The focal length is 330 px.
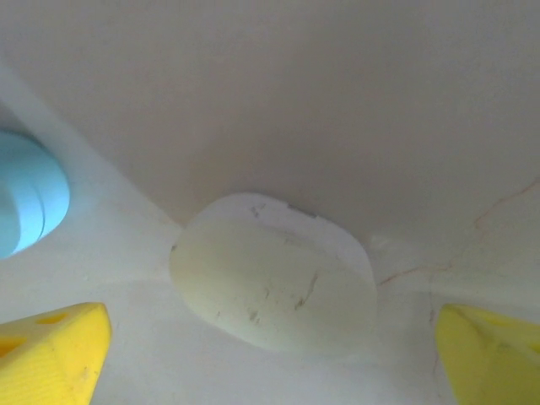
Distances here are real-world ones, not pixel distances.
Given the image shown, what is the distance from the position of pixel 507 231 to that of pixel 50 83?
0.480 feet

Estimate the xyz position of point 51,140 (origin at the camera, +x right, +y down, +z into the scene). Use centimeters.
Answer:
(-7.6, -2.2, 11.5)

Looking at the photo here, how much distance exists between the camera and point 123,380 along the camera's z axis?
0.546 feet

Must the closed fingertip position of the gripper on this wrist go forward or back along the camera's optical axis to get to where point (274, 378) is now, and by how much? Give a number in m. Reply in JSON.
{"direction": "forward", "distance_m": 0.046}

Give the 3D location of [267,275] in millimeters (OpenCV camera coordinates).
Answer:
(0, 20, 93)

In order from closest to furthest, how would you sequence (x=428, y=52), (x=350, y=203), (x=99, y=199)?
(x=428, y=52) → (x=350, y=203) → (x=99, y=199)

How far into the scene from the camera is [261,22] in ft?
0.278

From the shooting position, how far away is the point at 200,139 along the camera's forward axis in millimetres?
102

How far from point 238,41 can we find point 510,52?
6.6cm

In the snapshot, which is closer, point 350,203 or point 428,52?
point 428,52

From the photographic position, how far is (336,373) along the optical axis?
0.428 feet

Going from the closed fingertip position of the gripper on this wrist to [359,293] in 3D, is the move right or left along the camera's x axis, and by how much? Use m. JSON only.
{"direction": "right", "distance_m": 0.023}

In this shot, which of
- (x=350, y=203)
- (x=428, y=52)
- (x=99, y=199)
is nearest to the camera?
(x=428, y=52)

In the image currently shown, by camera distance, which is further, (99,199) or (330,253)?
(99,199)

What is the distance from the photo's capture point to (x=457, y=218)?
0.094 metres

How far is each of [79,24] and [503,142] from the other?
121 mm

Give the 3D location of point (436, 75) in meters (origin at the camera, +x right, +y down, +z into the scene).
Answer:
(0.041, -0.031, 0.081)

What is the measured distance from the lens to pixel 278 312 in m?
0.096

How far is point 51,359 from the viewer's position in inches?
2.81

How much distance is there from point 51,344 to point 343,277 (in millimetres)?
70

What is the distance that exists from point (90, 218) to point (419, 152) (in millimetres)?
117

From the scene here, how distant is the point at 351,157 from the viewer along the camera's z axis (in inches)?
3.70

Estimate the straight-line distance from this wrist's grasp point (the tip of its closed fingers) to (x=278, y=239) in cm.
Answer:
2.5

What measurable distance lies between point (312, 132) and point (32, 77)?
0.303 feet

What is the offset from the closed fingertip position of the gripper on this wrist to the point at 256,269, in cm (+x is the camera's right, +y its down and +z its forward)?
(-0.5, -1.5, -0.2)

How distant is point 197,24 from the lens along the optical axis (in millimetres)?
89

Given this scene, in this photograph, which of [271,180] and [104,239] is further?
[104,239]
